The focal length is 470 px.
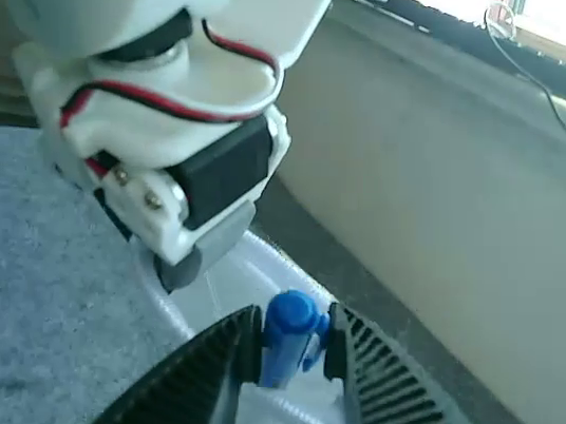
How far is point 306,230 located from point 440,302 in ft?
0.619

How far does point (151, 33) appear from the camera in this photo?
104 millimetres

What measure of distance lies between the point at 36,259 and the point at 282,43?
339 millimetres

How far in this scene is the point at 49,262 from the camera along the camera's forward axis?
15.60 inches

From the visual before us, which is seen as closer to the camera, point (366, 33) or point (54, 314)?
point (54, 314)

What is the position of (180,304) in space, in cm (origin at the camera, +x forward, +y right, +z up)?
(17.8, -3.8, -3.4)

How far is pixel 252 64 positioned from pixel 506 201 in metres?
0.391

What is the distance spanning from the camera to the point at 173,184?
0.115 meters

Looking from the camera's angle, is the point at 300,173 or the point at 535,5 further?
the point at 535,5

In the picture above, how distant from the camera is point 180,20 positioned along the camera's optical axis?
10.7 cm

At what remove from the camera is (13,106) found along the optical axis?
1.941ft

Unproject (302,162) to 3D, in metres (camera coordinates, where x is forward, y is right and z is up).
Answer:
(0.676, 0.028, 0.070)

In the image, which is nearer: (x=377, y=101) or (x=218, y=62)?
(x=218, y=62)

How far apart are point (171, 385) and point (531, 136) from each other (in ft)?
1.414

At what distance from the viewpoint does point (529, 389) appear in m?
0.433

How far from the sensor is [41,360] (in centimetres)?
31.6

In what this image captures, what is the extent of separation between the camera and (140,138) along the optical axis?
0.351 feet

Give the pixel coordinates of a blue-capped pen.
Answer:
[289,338]

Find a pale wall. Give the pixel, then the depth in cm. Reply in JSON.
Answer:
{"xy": [458, 216], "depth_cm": 48.9}
